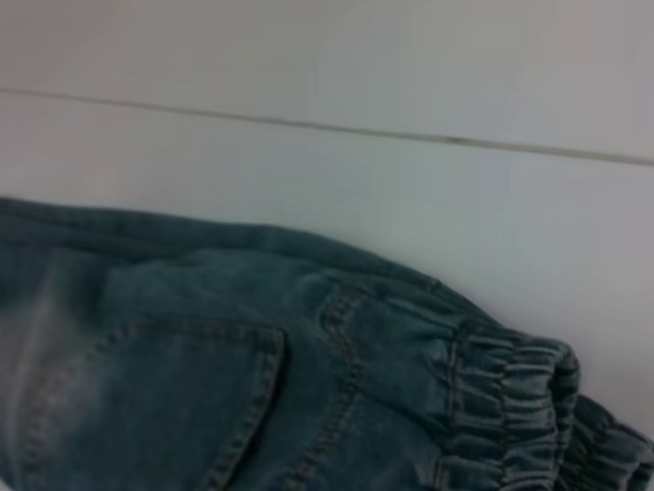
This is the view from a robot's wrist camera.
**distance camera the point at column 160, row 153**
0.457 m.

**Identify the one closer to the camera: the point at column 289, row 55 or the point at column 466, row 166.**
The point at column 466, row 166.

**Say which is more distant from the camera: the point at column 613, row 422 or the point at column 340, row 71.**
The point at column 340, row 71.

